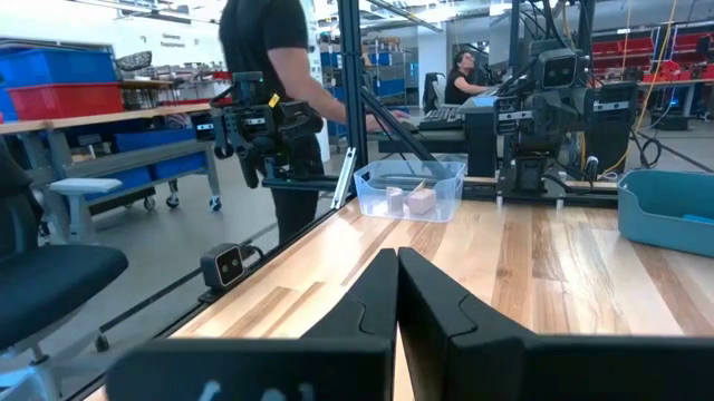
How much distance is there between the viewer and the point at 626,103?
1.645 feet

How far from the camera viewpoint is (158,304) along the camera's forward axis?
1.82 m

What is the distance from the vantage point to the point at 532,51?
1.871ft

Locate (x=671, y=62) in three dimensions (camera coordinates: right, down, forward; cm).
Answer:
(351.6, -161.7, 407.7)

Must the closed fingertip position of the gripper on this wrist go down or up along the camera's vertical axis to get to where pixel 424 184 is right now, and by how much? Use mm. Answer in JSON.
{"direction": "up", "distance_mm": 61}

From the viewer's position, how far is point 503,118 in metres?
0.56

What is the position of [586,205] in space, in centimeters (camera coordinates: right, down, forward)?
(41.8, 0.1, 66.9)

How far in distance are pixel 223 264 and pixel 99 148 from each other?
8.363ft

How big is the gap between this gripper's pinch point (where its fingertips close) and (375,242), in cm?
48.1

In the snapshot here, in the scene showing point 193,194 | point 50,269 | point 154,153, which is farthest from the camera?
point 193,194

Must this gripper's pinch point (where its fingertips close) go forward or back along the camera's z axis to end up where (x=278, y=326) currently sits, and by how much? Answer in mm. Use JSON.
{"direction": "forward", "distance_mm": 291}

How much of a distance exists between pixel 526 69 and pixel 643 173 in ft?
0.83

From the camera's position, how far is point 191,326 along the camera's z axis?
0.41 meters

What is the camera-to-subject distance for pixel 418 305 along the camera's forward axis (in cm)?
7.6

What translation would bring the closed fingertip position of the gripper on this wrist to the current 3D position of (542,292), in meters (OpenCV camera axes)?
(0.203, 0.085, 0.315)

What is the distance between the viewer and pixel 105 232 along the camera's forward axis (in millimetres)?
2850

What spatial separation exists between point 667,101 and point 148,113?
212.16 inches

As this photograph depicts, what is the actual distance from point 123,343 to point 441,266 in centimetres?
161.4

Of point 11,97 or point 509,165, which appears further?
point 11,97

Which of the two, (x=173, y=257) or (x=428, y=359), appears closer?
(x=428, y=359)

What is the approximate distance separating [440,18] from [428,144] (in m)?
3.91

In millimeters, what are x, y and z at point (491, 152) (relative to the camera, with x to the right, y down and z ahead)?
(413, -168, 1150)

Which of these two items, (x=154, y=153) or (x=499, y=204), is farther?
(x=154, y=153)

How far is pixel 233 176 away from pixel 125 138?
1594 mm

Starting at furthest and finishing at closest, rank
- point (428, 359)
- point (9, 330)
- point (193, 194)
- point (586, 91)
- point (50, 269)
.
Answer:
point (193, 194) > point (50, 269) > point (9, 330) > point (586, 91) > point (428, 359)

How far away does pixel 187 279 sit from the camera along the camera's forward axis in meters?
2.02

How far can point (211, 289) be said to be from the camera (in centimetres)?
47.7
